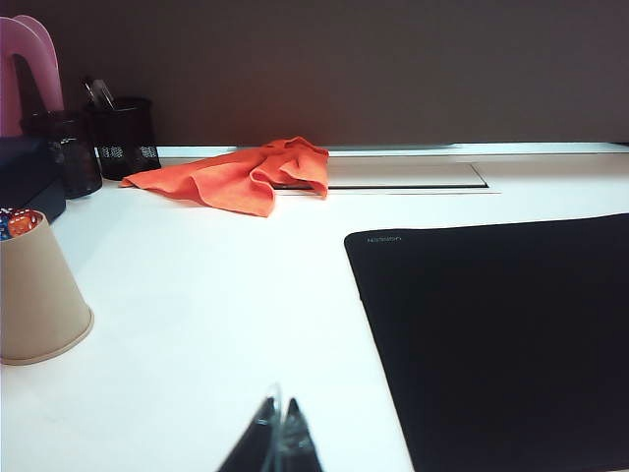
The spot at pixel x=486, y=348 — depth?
~0.325 m

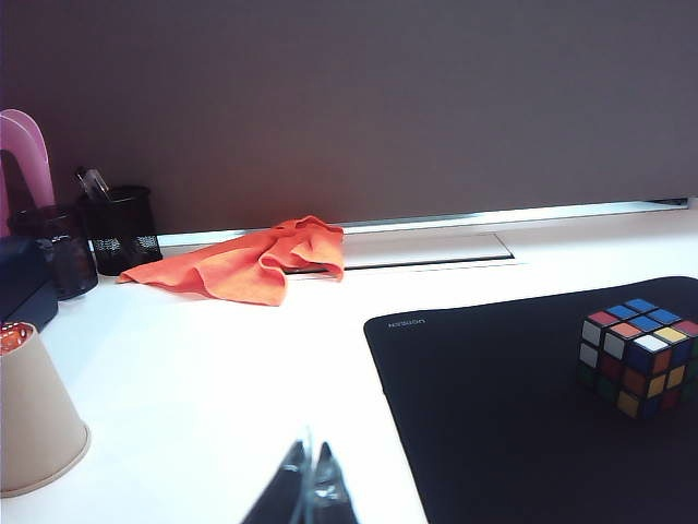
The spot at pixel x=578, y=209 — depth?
~0.754 m

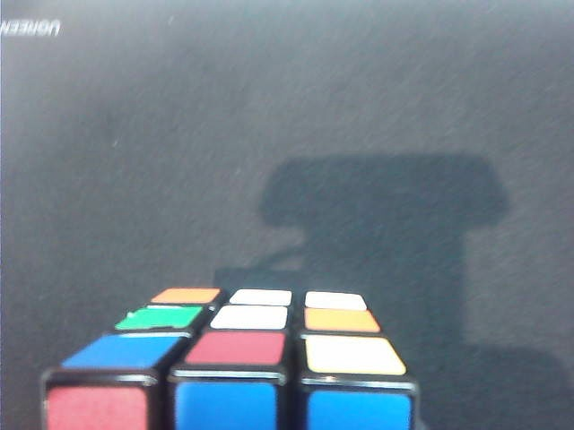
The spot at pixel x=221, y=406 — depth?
~0.068 m

